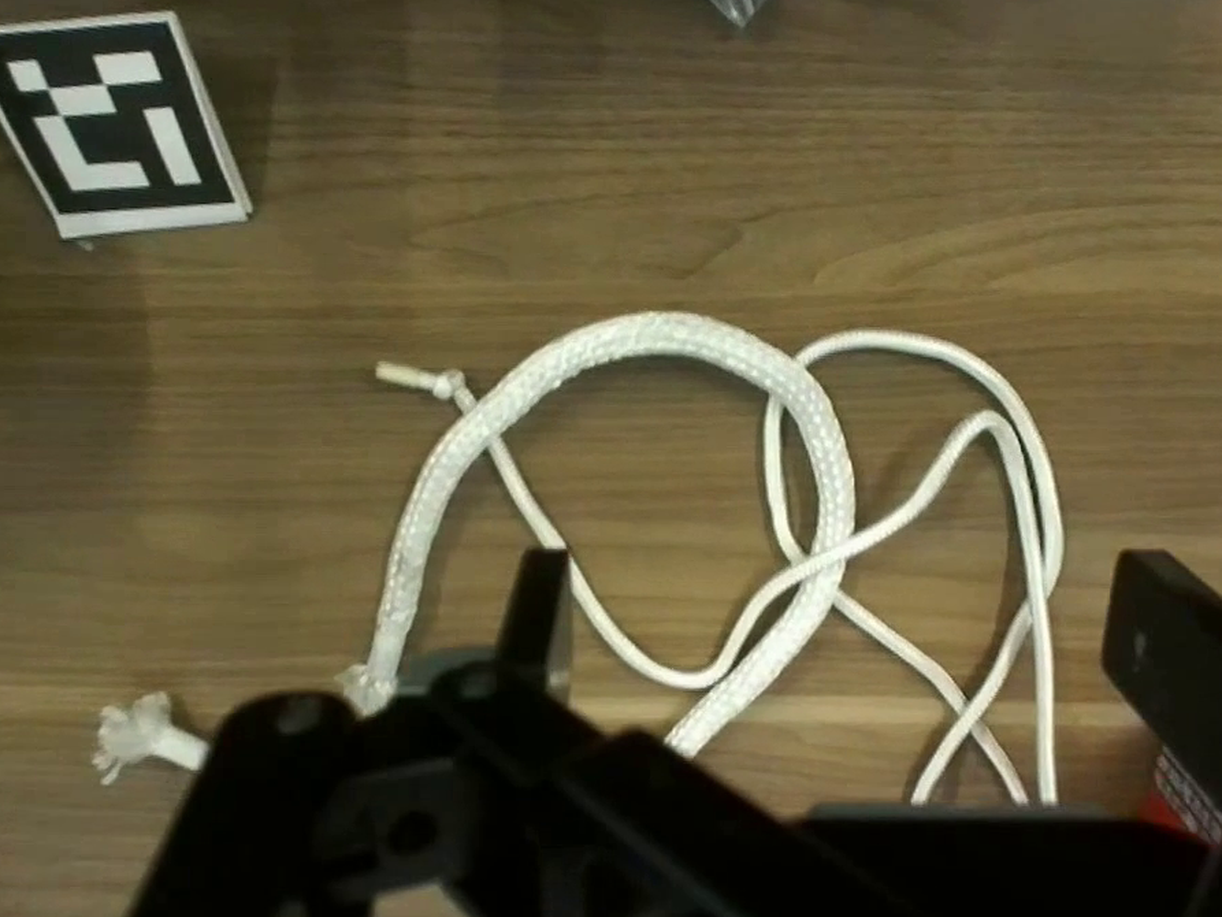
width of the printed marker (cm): 7
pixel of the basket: not in the image
